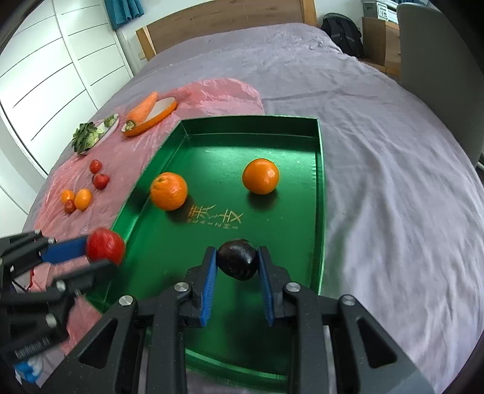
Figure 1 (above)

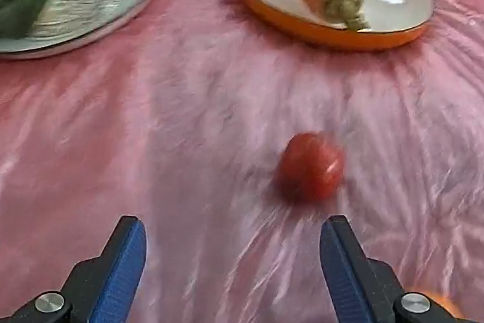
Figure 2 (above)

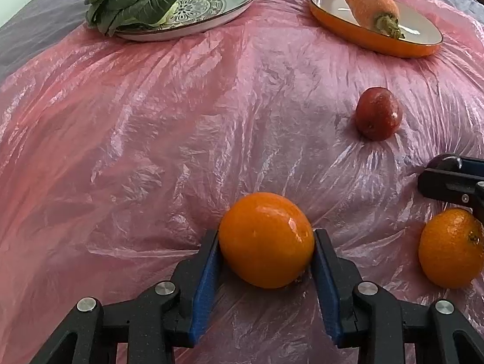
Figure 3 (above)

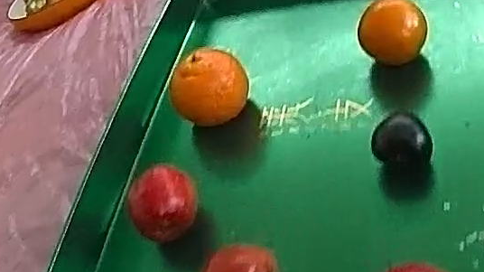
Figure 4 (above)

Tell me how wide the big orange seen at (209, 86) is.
The span of the big orange seen at (209, 86) from edge to edge is 45 mm.
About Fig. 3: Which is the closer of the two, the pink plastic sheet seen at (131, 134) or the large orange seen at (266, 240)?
In the depth comparison of the pink plastic sheet seen at (131, 134) and the large orange seen at (266, 240), the closer one is the large orange.
